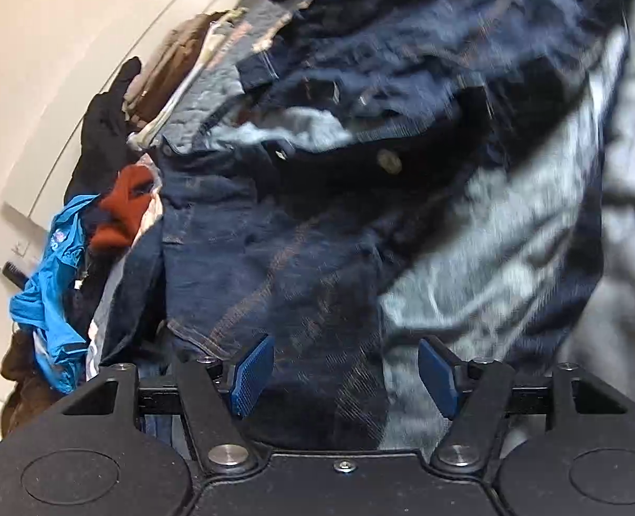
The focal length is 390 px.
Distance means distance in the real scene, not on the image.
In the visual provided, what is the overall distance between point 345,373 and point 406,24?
380 millimetres

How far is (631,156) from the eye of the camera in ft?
0.542

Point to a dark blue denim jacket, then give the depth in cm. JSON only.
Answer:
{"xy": [335, 227], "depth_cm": 30.4}

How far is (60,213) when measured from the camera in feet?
3.301

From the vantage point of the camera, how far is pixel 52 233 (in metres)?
0.993

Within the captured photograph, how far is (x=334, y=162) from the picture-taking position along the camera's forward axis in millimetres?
316

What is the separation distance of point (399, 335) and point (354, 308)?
0.122 feet

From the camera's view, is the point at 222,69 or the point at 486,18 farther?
the point at 222,69

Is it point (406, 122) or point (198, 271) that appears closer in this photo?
point (406, 122)

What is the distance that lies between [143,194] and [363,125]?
68.2cm

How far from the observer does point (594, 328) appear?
0.492 feet

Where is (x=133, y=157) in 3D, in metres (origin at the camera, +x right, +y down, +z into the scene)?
(-0.677, -0.361, 1.302)

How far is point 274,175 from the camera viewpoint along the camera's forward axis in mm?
398

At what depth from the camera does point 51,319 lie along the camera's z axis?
32.27 inches

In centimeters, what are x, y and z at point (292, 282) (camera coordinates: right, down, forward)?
(-1.8, 1.8, 29.6)

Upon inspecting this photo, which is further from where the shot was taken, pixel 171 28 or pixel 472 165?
pixel 171 28

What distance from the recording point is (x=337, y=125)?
0.399m

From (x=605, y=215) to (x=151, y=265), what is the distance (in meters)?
0.418
